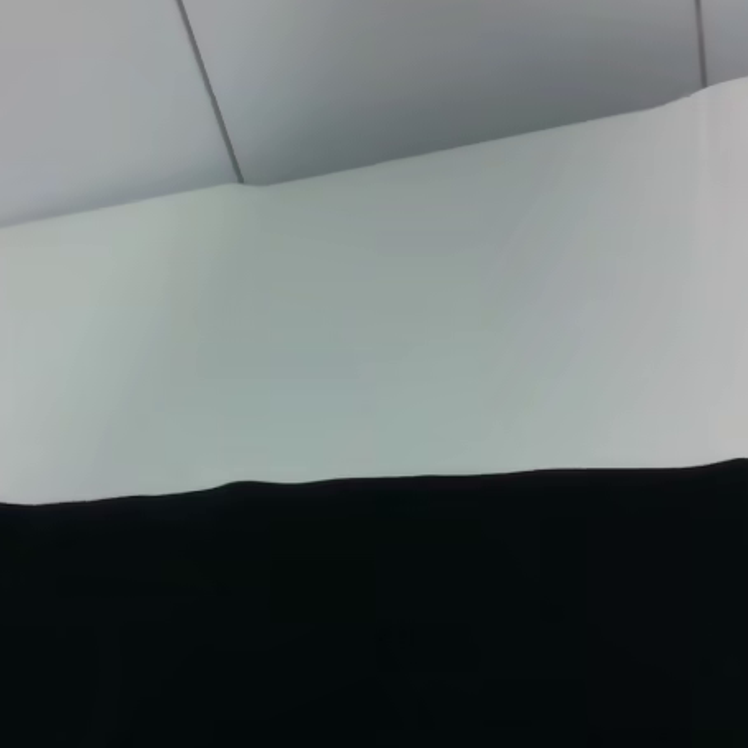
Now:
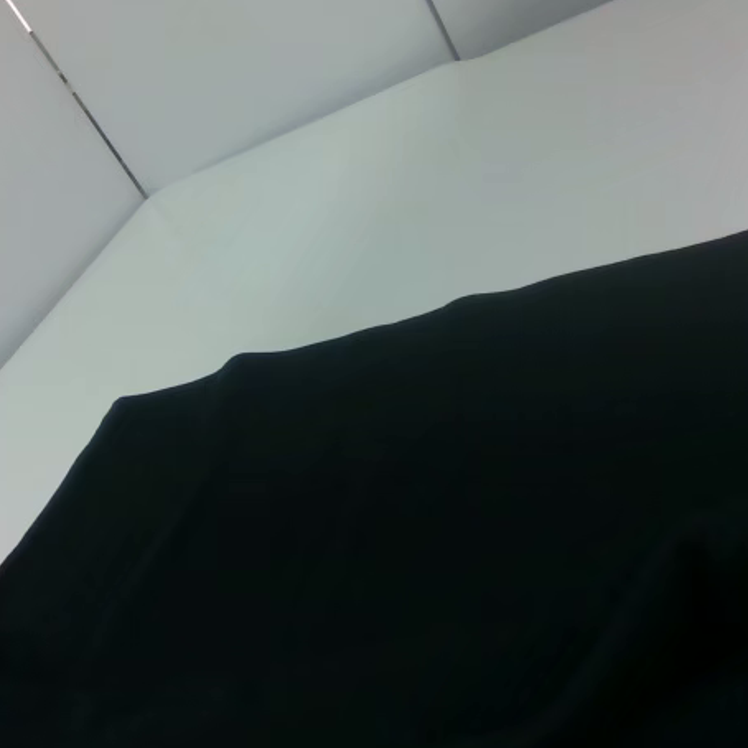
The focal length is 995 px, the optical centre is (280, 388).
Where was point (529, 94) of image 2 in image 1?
[314, 243]
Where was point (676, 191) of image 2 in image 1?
[460, 401]
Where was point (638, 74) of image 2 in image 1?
[423, 251]
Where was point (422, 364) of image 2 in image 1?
[187, 559]
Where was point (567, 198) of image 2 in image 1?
[350, 380]
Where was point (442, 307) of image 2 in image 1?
[214, 488]
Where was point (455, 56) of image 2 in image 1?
[240, 179]
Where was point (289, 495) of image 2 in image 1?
[14, 714]
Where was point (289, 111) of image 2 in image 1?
[57, 195]
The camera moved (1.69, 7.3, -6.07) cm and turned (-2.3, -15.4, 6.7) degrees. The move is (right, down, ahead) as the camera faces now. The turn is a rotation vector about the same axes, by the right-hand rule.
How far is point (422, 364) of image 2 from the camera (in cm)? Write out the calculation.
Match in image 1: (187, 559)
Lens distortion: small
Corrected for the turn = (187, 559) rotated by (2.3, 15.4, -6.7) degrees = (474, 514)
Disparity in y = 514 - 364 = 150 px
Pixels from centre = 514 - 388 = 126 px
Depth = (focal length * move down - pixels from centre * move ahead) / disparity = (995 * 7.3 - 126 * (-6.07)) / 150 = (7263.5 - (-764.82)) / 150 = 8028.32 / 150 = 53.5 cm
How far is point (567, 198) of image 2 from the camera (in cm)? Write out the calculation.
Match in image 1: (350, 380)
Lens distortion: small
Corrected for the turn = (350, 380) rotated by (2.3, 15.4, -6.7) degrees = (627, 313)
Disparity in y = 313 - 198 = 115 px
Pixels from centre = 313 - 388 = -75 px
Depth = (focal length * move down - pixels from centre * move ahead) / disparity = (995 * 7.3 - (-75) * (-6.07)) / 115 = (7263.5 - 455.25) / 115 = 6808.25 / 115 = 59.2 cm
